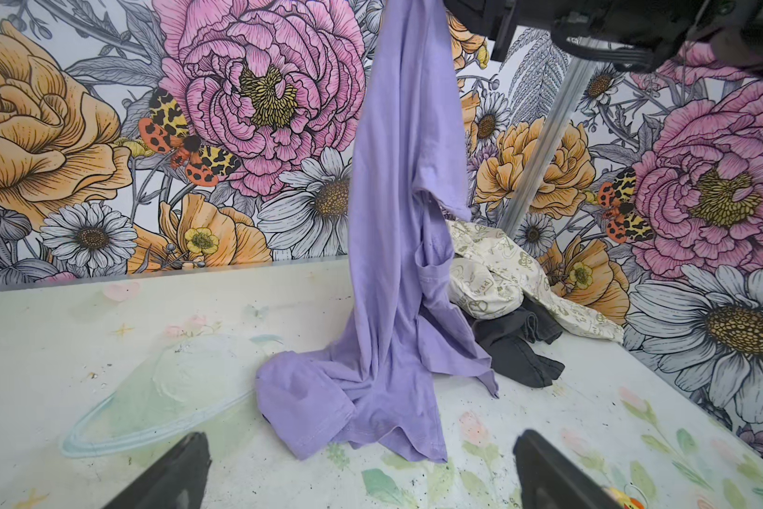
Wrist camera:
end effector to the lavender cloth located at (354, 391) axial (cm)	25.4
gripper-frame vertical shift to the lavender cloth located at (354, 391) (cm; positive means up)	-24.0
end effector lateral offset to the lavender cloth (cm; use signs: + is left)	1.0
